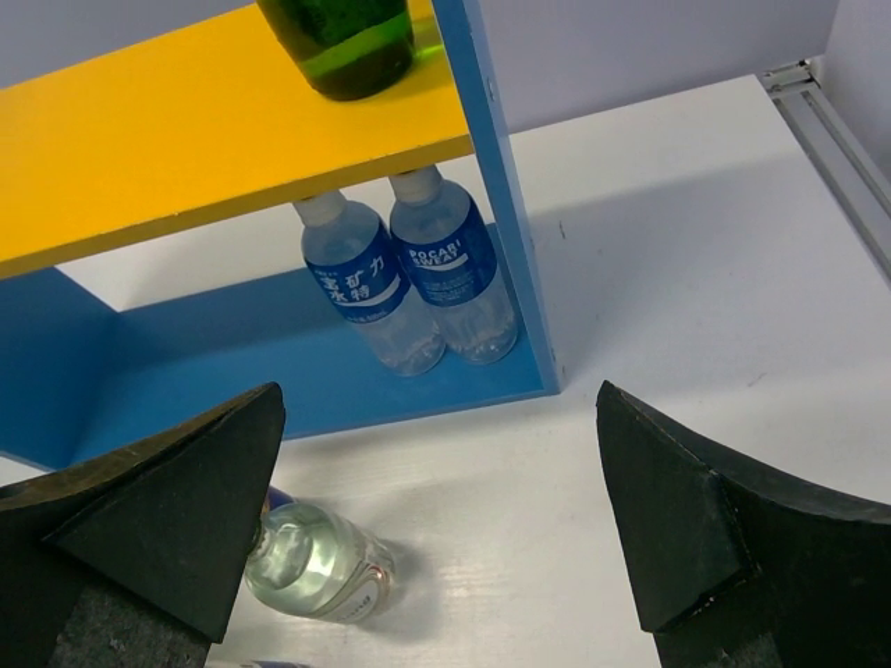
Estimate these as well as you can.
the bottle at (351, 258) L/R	left
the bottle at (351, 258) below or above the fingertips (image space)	above
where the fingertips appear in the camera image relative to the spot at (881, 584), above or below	above
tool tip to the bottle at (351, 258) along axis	7 inches
